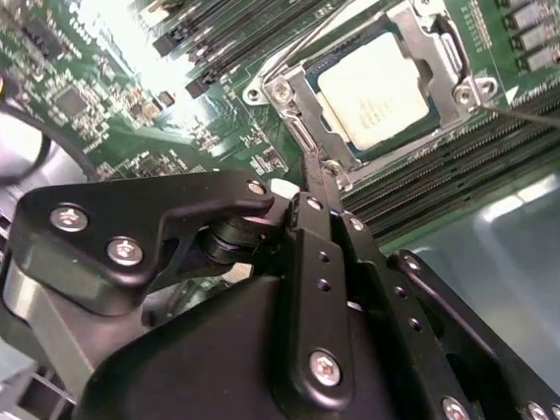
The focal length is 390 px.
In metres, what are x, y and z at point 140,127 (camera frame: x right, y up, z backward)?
(-0.069, 0.041, -0.191)

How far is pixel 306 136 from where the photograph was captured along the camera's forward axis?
188 mm

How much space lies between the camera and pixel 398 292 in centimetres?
9.8

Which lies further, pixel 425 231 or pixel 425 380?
pixel 425 231

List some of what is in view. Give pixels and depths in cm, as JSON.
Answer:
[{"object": "cpu", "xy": [373, 93], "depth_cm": 17.4}]

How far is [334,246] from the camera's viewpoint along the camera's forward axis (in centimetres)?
10.1

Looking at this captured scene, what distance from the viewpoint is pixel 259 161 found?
20.1cm

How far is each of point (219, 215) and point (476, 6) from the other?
5.74 inches

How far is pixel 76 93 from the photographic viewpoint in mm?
182

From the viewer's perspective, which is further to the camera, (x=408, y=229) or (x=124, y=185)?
(x=408, y=229)

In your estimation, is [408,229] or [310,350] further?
[408,229]

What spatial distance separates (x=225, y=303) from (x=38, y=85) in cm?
16.5

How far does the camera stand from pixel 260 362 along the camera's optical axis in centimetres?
6.7

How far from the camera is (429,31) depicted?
0.535ft

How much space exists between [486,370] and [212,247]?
0.248ft

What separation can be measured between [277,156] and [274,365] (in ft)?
0.472

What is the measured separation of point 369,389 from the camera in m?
0.073

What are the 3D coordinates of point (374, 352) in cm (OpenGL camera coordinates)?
(2.0, -3.0, -8.3)
